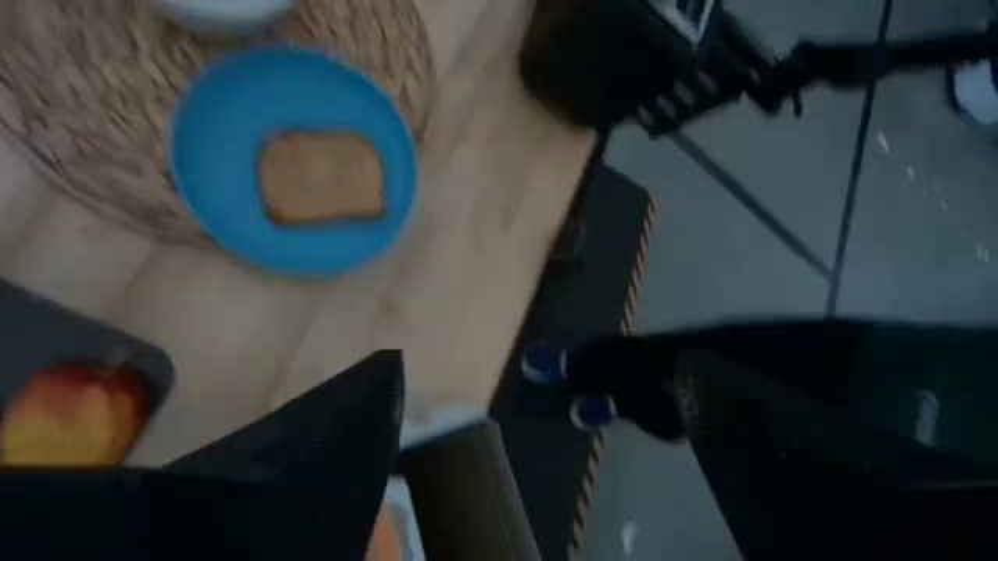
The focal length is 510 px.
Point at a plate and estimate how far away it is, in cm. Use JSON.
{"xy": [275, 91], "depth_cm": 44.2}
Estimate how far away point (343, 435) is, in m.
0.073
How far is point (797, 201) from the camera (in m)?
2.439
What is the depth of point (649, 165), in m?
1.971
